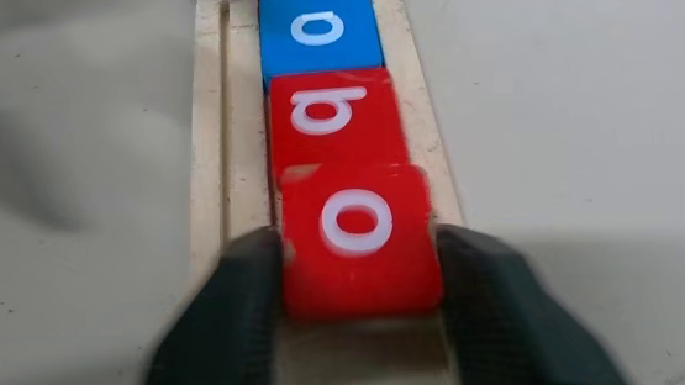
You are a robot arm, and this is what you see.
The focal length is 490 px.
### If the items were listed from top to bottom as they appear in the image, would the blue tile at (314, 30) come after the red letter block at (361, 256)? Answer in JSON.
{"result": "no"}

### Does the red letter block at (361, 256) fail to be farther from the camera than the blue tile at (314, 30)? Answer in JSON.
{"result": "yes"}

